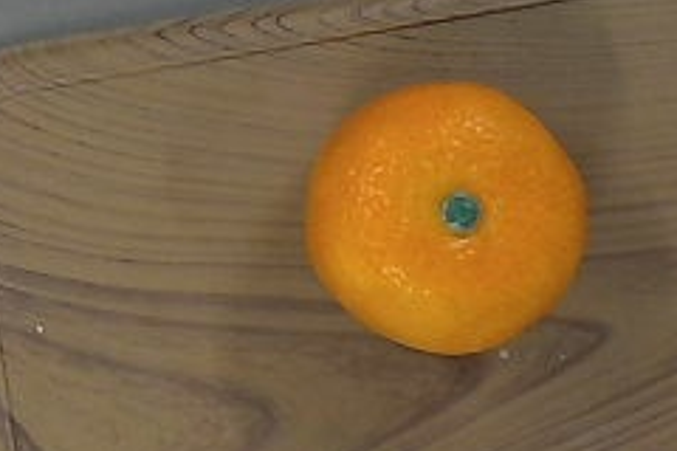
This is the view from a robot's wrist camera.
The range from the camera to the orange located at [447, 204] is 320 millimetres.
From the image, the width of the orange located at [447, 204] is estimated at 68 millimetres.
